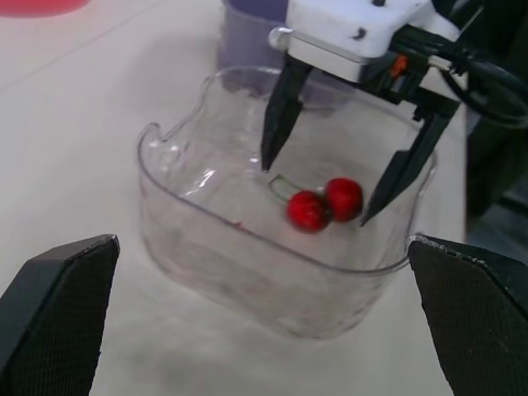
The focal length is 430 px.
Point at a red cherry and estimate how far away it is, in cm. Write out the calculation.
Position in the image: (343, 192)
Opposite edges: (344, 178), (344, 221)
Apparent size = 221 - 178 = 43 px
Actual size ≈ 3.1 cm
Depth = focal length × actual size / apparent size = 430 × 3.1 / 43 = 31.0 cm
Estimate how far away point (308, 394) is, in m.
0.214
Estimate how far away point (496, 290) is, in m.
0.069
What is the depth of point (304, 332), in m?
0.237
